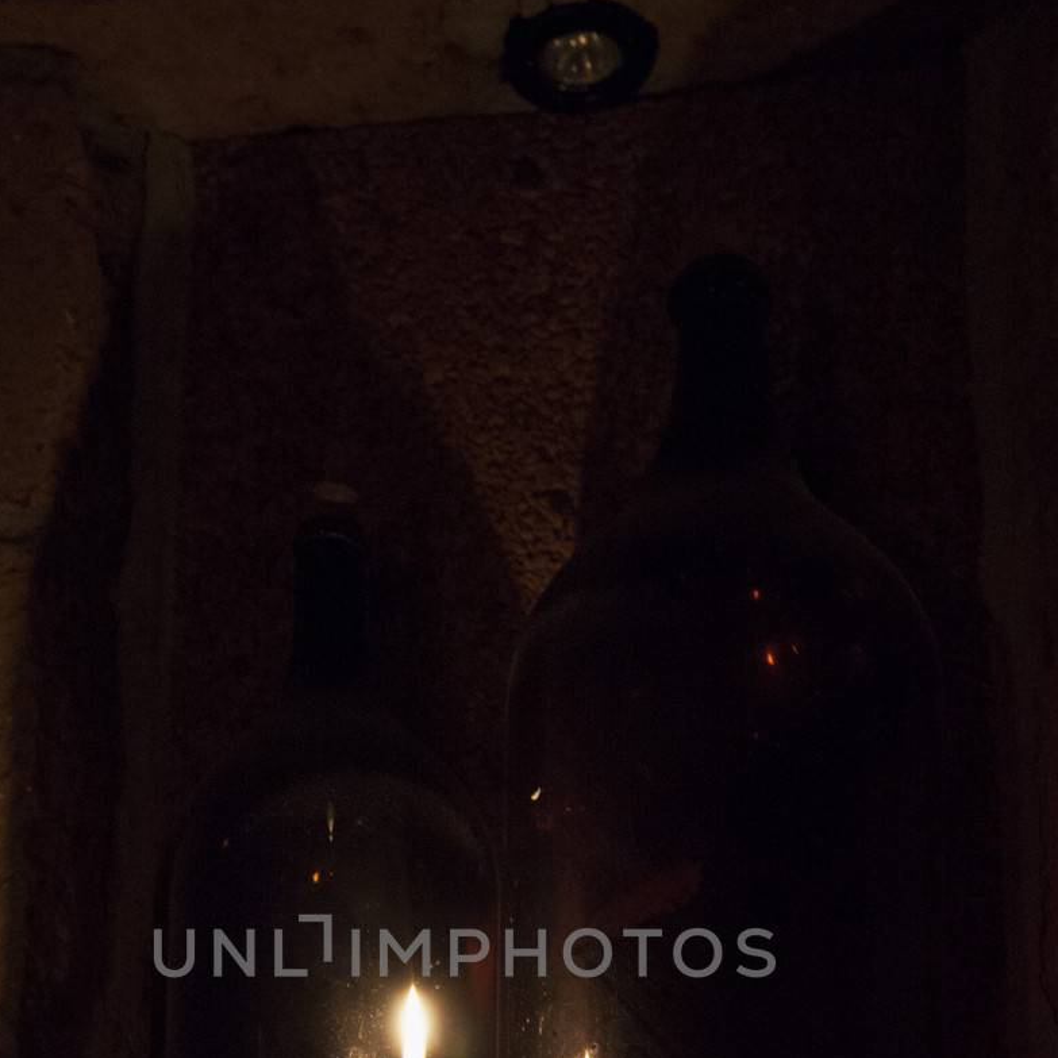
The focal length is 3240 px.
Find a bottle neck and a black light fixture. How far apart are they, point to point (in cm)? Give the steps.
Bottle neck: at (330, 610), depth ≈ 169.2 cm
Black light fixture: at (578, 56), depth ≈ 173.6 cm
Difference across the image ≈ 32.9 cm
Depth difference = 173.6 - 169.2 = 4.4 cm
Straight-line distance = √(difference across the image² + depth difference²) = √(32.9² + 4.4²) = 33.2 cm
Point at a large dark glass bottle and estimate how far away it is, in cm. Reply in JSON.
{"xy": [747, 845], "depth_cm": 154.7}
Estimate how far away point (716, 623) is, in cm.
158.1
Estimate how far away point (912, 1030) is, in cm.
155.2
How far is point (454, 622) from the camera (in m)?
1.736
